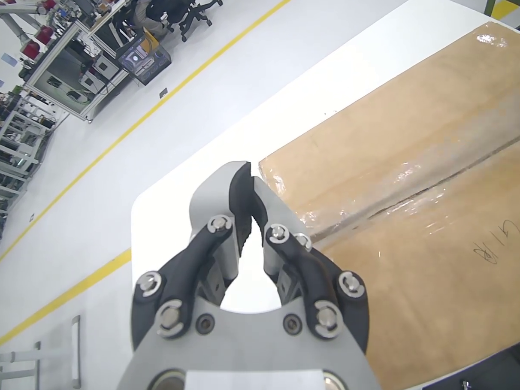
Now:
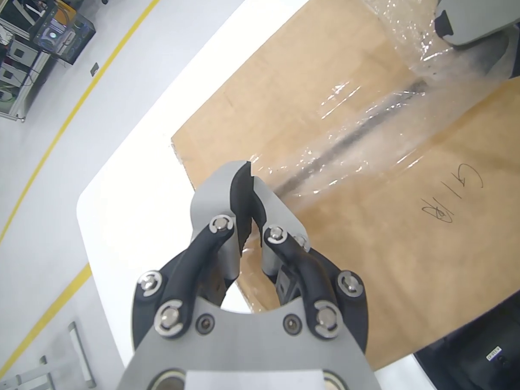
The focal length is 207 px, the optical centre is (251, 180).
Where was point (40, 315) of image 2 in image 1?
[50, 300]
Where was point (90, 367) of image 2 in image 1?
[80, 366]
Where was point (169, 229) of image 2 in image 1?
hidden
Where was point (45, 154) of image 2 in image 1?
[102, 154]
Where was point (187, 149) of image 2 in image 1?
[272, 173]
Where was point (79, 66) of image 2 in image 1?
[151, 88]
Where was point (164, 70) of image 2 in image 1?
[223, 103]
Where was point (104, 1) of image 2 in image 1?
[183, 39]
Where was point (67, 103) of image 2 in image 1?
[132, 115]
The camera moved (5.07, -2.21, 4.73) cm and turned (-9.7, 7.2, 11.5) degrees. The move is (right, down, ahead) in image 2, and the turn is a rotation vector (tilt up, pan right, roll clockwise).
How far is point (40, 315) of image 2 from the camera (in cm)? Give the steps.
In image 1: (50, 300)
Lens distortion: too large to triangulate
Estimated depth: about 168.1 cm
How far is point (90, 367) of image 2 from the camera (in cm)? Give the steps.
In image 1: (80, 366)
Lens distortion: too large to triangulate
Estimated depth: about 131.1 cm
